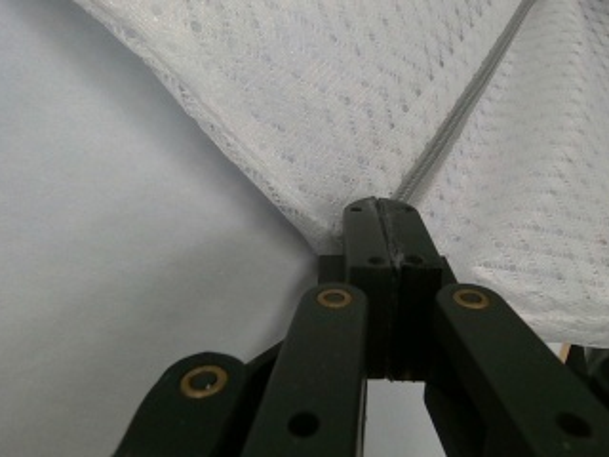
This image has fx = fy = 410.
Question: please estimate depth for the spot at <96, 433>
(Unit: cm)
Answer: 8.3 cm

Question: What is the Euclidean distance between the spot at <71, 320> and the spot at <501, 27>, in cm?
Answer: 19.2 cm

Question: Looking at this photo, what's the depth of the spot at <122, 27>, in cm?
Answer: 9.3 cm

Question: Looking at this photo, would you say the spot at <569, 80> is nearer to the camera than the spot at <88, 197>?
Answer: no

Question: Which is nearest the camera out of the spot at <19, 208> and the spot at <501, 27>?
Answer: the spot at <19, 208>

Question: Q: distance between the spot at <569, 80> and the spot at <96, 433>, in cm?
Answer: 21.2 cm

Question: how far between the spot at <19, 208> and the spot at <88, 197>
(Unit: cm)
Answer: 1.2 cm

